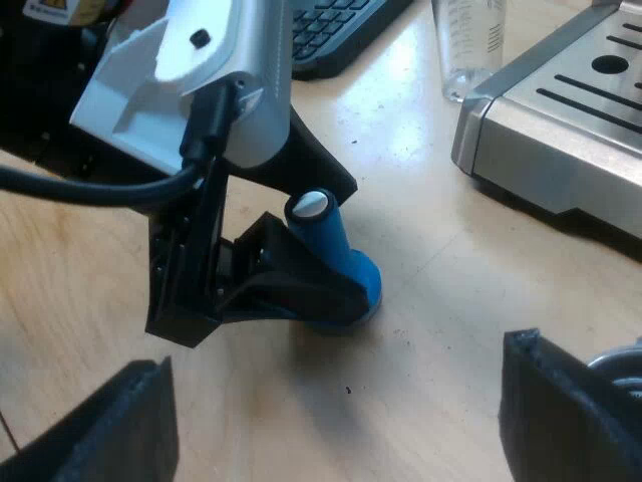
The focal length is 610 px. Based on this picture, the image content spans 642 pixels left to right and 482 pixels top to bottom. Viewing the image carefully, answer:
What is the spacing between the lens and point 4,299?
1.264ft

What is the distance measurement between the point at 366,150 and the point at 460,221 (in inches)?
3.74

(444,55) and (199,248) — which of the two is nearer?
(199,248)

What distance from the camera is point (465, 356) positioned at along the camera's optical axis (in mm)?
297

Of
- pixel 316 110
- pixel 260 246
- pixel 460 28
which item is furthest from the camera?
pixel 316 110

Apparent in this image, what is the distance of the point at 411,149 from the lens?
40.9 cm

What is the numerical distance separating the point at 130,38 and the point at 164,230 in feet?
0.232

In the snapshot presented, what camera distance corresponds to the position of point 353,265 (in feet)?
0.995

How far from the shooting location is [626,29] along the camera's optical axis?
0.354 metres

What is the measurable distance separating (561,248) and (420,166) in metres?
0.107

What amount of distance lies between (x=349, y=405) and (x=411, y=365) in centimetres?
3.6

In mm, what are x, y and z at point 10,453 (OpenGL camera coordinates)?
(-160, -101, -308)

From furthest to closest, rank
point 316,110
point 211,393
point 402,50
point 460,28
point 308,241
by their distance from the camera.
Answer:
point 402,50 → point 316,110 → point 460,28 → point 211,393 → point 308,241

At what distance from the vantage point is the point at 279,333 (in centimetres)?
32.7

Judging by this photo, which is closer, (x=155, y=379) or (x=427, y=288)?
(x=155, y=379)

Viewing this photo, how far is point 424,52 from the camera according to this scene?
0.486 metres

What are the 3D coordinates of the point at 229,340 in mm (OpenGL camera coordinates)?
(-54, -48, -330)

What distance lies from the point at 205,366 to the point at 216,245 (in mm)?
117

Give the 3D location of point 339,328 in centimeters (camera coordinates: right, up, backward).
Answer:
(0.5, -4.0, -32.2)

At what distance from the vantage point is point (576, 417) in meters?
0.086

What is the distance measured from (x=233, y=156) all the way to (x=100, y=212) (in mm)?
246

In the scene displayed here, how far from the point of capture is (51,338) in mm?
356

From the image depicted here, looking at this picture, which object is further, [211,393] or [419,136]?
[419,136]
